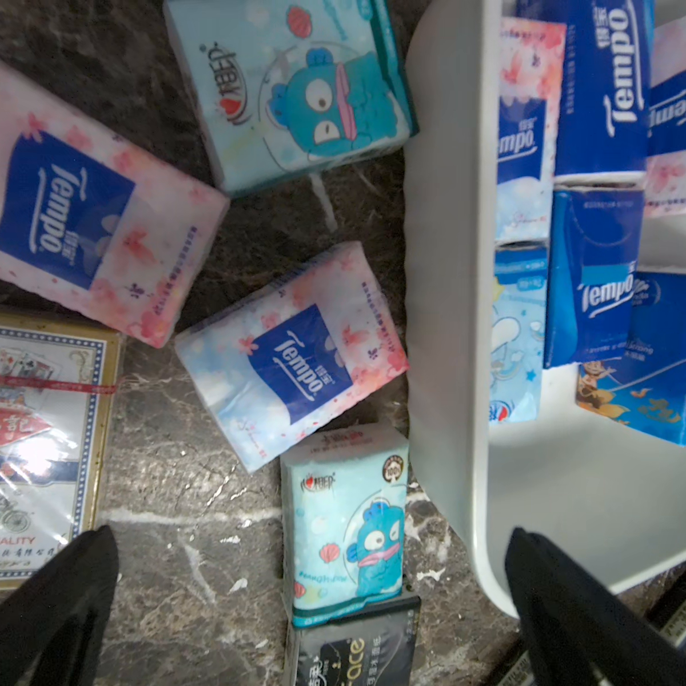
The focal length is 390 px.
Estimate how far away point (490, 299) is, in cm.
11.4
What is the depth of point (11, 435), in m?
0.122
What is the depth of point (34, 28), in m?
0.121
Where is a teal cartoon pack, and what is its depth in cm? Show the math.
Location: (293, 70)
Edges: (193, 99), (396, 46)
Apparent size = sqrt((396 - 193)^2 + (99 - 46)^2) = 210 px
True size ≈ 7.0 cm
Distance = focal length * true size / apparent size = 390 * 7.0 / 210 = 13.0 cm
